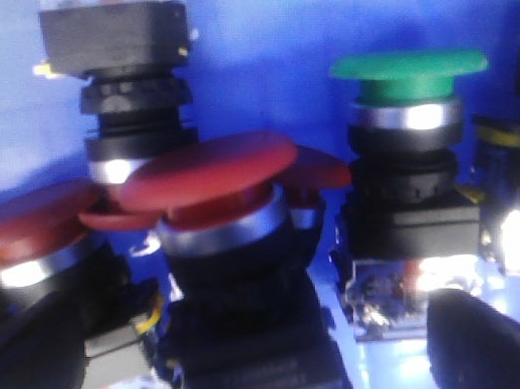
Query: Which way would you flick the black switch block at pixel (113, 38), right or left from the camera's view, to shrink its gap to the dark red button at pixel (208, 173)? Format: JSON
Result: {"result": "right"}
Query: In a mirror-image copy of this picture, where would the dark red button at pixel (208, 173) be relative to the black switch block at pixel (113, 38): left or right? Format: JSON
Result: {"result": "left"}
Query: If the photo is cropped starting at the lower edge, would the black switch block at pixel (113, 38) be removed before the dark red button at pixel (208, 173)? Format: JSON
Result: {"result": "no"}
